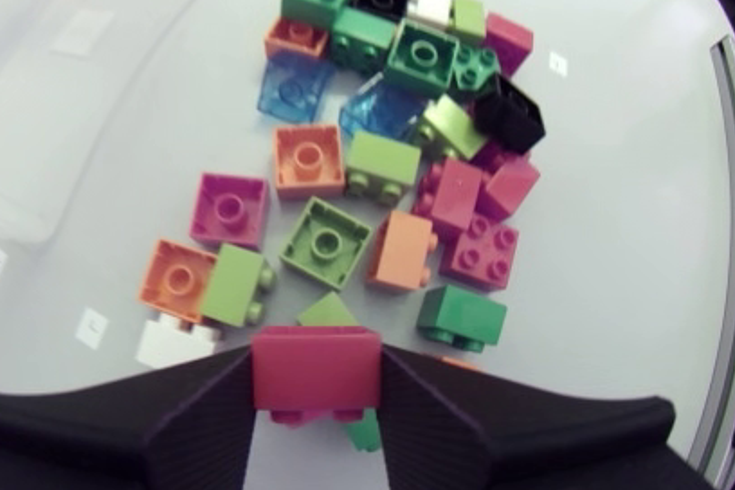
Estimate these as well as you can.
(1) length the orange brick @ (408,240) please
(Unit: m)
Solution: 0.032
(2) How far is the small white marker @ (90,330) to the green brick @ (326,245) (m)?
Solution: 0.131
(3) Tell me the distance from the camera to the small white marker @ (90,330). (Unit: m)
Solution: 0.188
